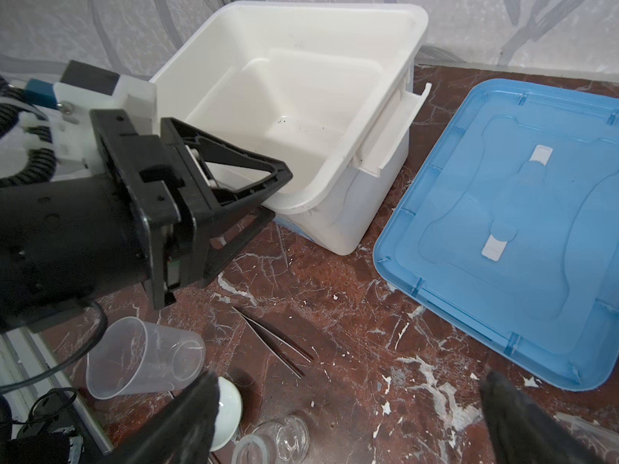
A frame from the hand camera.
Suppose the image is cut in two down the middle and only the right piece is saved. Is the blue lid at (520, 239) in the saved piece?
yes
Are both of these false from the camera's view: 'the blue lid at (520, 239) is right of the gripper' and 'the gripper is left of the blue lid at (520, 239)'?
no
